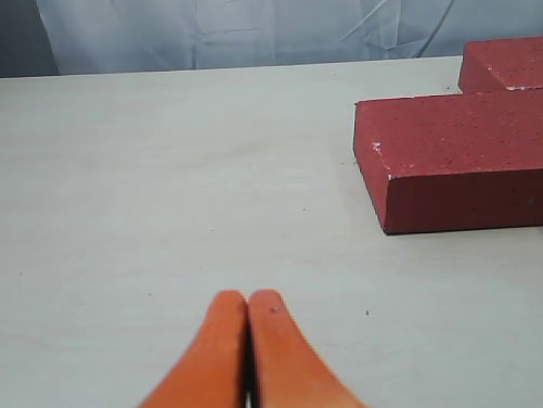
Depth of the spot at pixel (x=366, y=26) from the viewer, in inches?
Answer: Somewhere near 26.7 in.
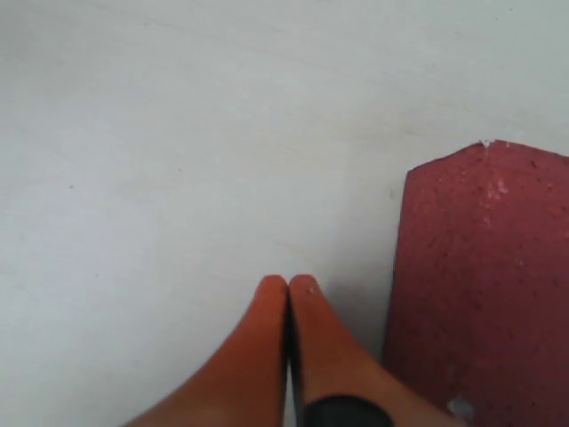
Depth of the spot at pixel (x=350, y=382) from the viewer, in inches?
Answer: Somewhere near 2.7 in.
